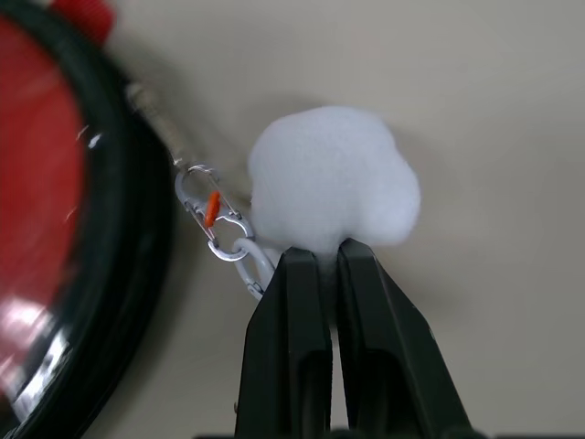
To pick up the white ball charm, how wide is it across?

4.4cm.

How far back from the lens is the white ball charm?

8.8cm.

